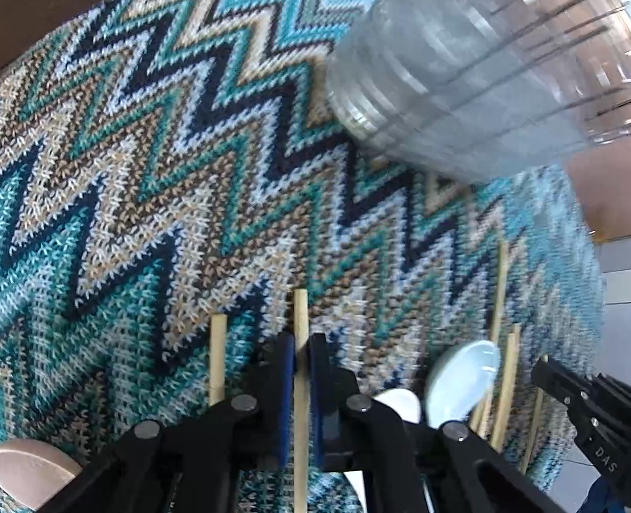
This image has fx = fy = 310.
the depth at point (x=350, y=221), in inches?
Measured from the camera, point (x=350, y=221) is 5.7 inches away.
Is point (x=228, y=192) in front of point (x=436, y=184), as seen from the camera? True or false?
True
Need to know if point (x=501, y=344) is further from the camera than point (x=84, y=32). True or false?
True
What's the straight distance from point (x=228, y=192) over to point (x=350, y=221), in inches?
In the real scene, point (x=228, y=192) and point (x=350, y=221) are separated by 2.3 inches, point to point.
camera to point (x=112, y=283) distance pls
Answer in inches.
Point (x=112, y=283) lies at roughly 3.9 inches from the camera.
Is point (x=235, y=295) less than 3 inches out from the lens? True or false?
False
